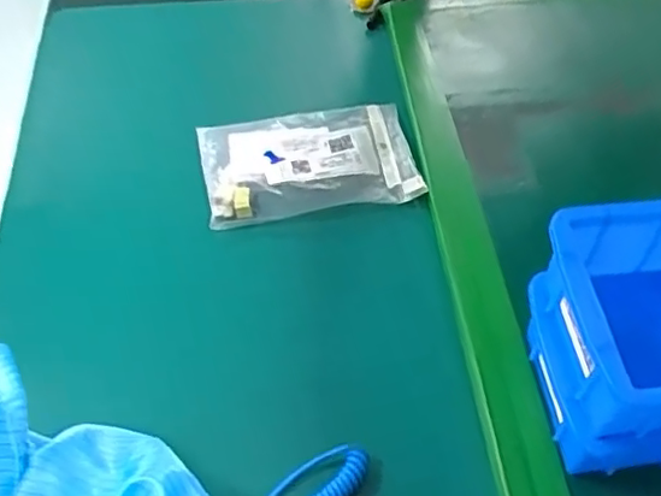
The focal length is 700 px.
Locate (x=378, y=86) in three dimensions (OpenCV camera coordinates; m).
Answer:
(0.045, -0.152, 0.659)

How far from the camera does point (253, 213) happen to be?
45.5cm

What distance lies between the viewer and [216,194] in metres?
0.462

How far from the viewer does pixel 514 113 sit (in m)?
0.491

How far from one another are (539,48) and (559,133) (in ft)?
0.214

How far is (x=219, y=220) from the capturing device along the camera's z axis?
0.456 meters

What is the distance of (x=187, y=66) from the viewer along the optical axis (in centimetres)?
64.2

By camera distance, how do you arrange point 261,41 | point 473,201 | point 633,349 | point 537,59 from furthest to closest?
point 261,41 > point 537,59 > point 473,201 > point 633,349

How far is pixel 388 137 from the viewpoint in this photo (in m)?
0.494

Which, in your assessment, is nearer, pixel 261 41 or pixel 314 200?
pixel 314 200

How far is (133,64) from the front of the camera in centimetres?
63.4

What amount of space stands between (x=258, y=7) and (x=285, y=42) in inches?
2.22

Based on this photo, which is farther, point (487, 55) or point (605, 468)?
point (487, 55)

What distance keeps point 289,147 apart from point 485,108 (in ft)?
0.460

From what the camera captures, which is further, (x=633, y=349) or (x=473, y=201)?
(x=473, y=201)

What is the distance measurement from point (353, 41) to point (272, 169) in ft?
0.660

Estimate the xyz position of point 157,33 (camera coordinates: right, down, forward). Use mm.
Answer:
(-146, -181, 597)

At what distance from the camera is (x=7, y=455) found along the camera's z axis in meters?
0.268

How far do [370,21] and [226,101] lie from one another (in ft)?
0.604

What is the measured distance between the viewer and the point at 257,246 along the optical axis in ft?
2.605

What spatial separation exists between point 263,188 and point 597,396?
250 millimetres

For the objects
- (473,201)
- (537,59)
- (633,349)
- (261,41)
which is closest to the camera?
(633,349)

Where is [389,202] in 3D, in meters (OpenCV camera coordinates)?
(0.040, -0.030, 0.470)
